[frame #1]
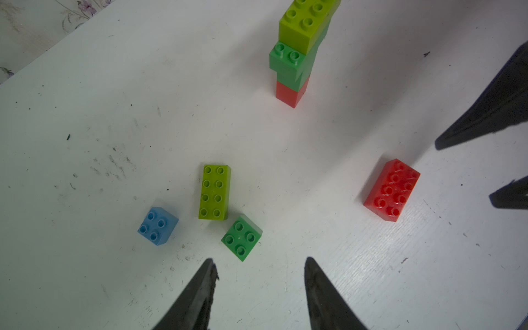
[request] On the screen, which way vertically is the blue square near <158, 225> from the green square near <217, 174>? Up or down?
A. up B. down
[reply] B
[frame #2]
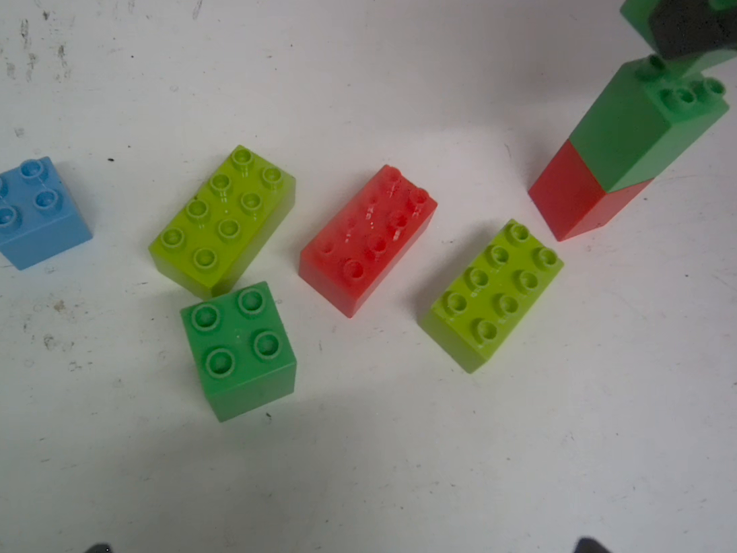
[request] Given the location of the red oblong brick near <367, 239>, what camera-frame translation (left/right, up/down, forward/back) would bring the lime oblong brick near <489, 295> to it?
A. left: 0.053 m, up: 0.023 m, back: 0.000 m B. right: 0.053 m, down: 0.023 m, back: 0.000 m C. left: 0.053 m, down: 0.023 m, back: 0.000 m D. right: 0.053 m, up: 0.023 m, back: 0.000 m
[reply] A
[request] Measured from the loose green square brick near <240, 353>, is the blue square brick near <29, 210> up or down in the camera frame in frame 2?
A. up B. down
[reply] A
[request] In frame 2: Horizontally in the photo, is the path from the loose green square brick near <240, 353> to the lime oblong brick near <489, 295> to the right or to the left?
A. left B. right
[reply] B
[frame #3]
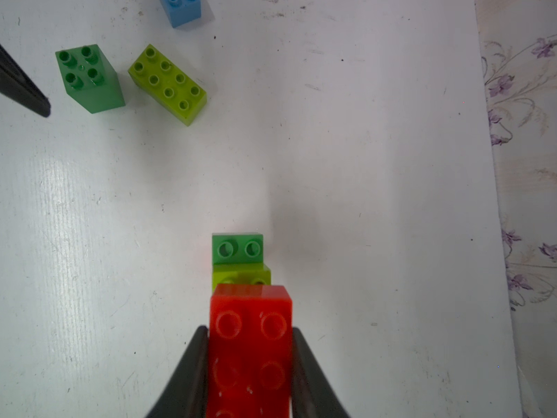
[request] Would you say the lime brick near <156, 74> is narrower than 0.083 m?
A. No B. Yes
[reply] B
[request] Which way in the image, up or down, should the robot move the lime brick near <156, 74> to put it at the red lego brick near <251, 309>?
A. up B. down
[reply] B
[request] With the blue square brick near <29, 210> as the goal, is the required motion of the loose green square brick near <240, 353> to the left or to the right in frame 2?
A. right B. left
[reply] B
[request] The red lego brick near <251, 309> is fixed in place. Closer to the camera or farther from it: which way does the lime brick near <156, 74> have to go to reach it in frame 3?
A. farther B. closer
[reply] B
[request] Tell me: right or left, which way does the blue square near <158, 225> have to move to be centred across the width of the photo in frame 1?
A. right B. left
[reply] A
